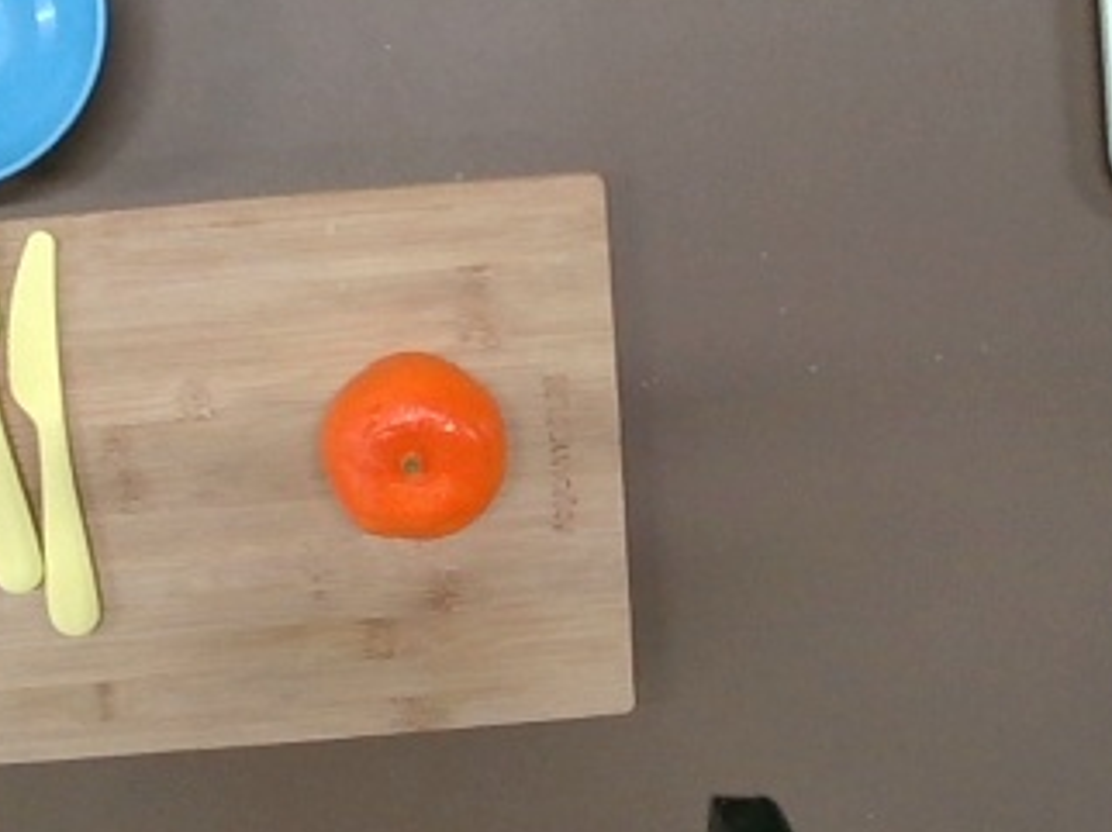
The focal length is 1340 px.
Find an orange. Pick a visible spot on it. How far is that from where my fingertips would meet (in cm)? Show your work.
Where the fingertips would meet: pixel (317, 828), depth ≈ 16.4 cm
Orange: pixel (409, 429), depth ≈ 51.0 cm
Forward = object depth - fingertip depth = 51.0 - 16.4 = 34.6 cm
Right of the fingertips ≈ 1.3 cm
Down from the fingertips ≈ -2.1 cm
Total distance = √(forward² + right² + down²) = √(34.6² + 1.3² + (-2.1)²) = 34.7 cm
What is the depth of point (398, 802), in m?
0.605
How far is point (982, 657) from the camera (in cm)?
60.0
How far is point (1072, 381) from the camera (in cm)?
58.4
